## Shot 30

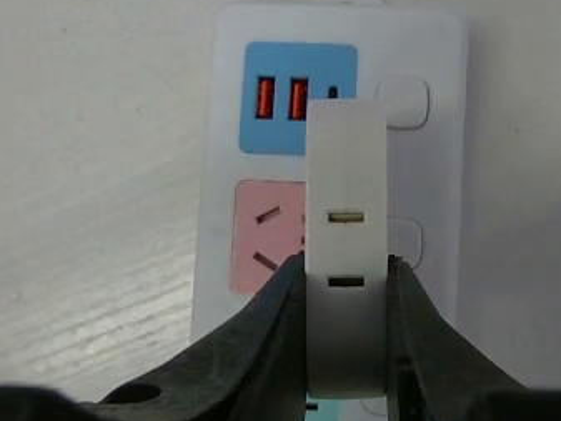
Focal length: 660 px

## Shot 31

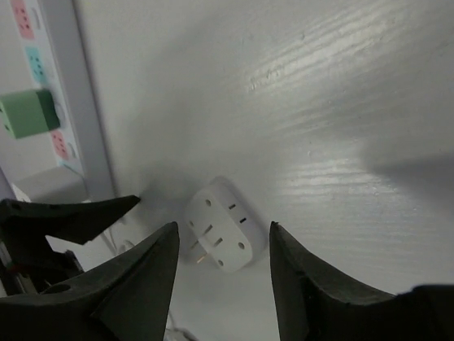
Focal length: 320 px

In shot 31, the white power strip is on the left.
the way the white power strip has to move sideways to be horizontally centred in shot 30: left.
